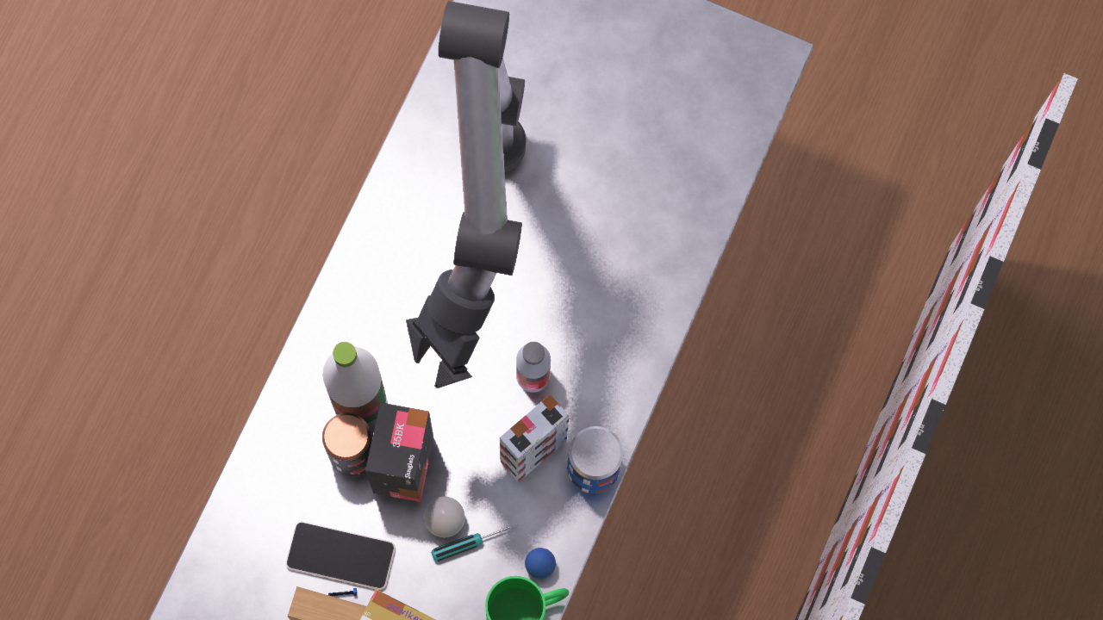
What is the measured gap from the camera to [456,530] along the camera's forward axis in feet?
9.85

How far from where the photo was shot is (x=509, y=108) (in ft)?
9.73

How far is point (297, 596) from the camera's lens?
2955 mm

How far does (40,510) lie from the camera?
144.95 inches

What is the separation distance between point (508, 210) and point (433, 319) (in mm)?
547

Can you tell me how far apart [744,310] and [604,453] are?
89.1 centimetres

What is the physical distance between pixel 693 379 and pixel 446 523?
0.88 metres

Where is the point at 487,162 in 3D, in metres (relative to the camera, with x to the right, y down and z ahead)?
(-0.075, -0.172, 2.544)

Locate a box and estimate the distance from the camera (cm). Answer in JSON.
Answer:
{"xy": [533, 437], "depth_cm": 290.7}

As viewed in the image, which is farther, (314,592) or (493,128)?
(314,592)

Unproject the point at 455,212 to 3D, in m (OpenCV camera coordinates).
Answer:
(-0.139, -0.141, 3.163)

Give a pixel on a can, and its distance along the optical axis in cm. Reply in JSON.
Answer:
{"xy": [347, 443], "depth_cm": 294.8}

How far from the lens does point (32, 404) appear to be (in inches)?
146.82

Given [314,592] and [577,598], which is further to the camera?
[577,598]

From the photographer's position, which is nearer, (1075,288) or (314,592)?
(314,592)

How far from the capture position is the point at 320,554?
302.2 centimetres

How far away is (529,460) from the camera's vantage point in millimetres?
2974

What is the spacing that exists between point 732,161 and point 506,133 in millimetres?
348

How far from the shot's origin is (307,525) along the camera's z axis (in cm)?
303.2
